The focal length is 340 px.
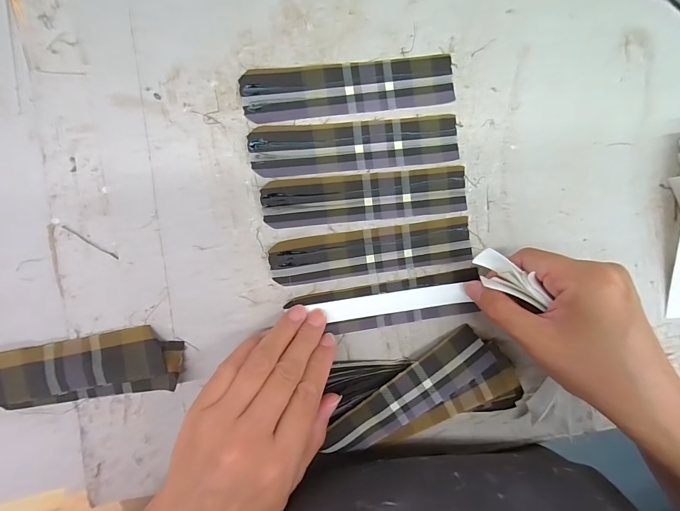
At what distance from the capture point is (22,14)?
19.9 cm

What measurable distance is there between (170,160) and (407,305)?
0.188 meters

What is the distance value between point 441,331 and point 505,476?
0.094 meters

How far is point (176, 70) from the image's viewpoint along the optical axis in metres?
0.212

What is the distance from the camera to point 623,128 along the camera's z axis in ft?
0.829

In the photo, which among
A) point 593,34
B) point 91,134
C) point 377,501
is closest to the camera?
point 377,501

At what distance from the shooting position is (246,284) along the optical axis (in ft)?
0.765

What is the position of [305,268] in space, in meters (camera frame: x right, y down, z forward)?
(-0.024, 0.009, 0.238)

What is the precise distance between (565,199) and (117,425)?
35.5 centimetres

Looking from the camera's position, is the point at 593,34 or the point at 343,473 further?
the point at 593,34

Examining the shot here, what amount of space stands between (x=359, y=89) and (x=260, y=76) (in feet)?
0.211

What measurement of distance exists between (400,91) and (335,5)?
6.8 cm

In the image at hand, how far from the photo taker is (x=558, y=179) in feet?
0.830

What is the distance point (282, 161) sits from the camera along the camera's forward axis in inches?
8.88

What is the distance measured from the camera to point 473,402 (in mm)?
241

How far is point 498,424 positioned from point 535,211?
166 millimetres

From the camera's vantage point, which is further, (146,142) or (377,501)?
(146,142)

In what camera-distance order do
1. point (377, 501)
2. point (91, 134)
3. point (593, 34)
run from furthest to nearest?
1. point (593, 34)
2. point (91, 134)
3. point (377, 501)

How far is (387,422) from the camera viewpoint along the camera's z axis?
23.7 cm

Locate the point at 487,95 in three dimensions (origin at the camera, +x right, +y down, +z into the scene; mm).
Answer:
(103, -112, 239)

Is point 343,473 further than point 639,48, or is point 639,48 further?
point 639,48

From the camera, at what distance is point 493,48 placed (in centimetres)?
23.5

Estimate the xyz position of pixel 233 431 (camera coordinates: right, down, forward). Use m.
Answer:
(-0.057, 0.094, 0.182)
